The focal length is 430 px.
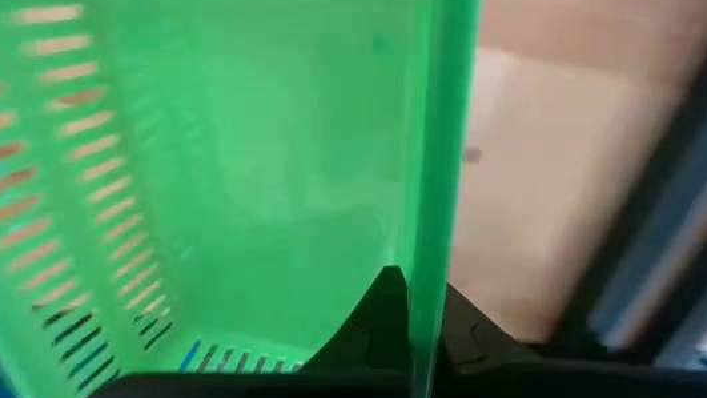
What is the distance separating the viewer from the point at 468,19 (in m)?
0.05

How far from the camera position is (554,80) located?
178 mm

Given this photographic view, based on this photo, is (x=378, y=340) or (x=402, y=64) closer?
(x=378, y=340)

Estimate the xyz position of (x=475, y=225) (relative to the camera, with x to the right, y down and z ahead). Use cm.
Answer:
(6.1, 1.3, 21.3)

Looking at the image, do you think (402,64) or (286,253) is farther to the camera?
(286,253)

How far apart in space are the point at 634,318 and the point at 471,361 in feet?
0.76

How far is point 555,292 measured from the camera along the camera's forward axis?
23.8 centimetres

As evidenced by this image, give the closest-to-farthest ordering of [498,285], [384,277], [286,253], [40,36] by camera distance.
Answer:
[384,277] < [40,36] < [286,253] < [498,285]

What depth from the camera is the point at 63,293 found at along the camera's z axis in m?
0.16

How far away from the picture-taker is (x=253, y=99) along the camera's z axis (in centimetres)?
17.1

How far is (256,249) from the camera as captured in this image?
0.671 ft

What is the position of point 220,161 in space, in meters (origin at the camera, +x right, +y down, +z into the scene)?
(-0.057, -0.016, 0.186)

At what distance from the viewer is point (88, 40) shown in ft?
0.54

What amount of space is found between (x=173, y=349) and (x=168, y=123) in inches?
4.58

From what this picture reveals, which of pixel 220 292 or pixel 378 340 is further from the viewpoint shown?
pixel 220 292

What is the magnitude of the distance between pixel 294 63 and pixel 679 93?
16.3cm

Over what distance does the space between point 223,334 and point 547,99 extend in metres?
0.20

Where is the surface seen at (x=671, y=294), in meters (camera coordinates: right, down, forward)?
(0.174, 0.052, 0.231)

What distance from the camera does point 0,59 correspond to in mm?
134

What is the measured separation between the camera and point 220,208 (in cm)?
19.7

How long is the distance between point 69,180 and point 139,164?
0.110ft

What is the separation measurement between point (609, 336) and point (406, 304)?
0.22 metres

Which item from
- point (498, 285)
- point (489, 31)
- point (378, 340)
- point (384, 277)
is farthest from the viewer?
point (498, 285)
